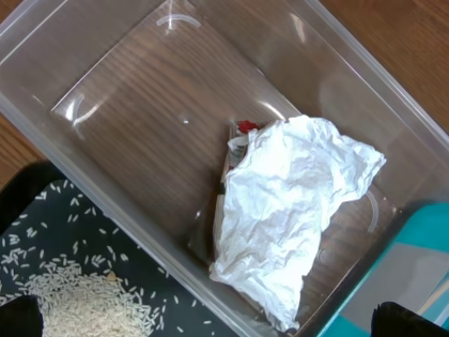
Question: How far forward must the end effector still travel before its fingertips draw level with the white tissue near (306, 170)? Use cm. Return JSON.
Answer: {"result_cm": 18.5}

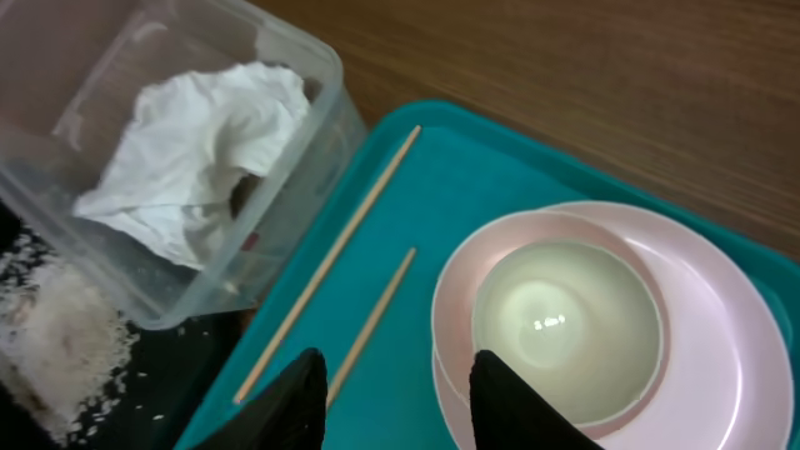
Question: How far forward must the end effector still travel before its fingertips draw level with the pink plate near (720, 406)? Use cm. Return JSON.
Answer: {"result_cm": 8.9}

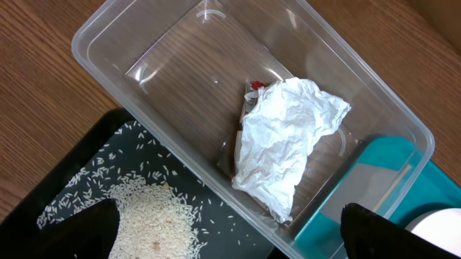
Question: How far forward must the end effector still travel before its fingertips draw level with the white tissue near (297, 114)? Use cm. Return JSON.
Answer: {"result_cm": 18.5}

